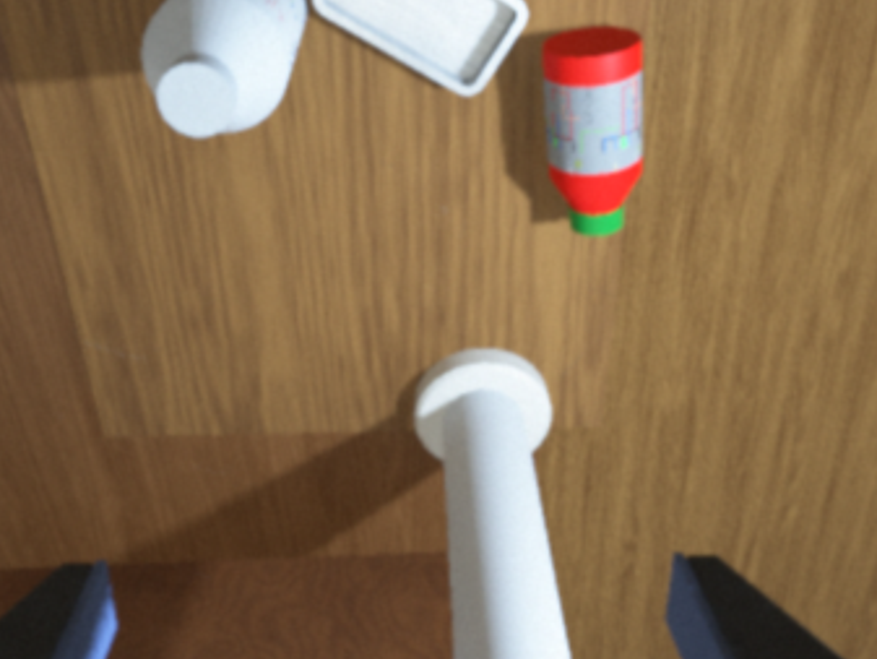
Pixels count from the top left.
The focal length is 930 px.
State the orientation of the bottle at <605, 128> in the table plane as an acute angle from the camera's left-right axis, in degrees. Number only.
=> 84
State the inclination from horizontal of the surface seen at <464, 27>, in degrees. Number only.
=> 0
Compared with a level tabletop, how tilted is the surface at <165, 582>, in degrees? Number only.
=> 90
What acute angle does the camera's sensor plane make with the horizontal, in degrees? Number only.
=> 34
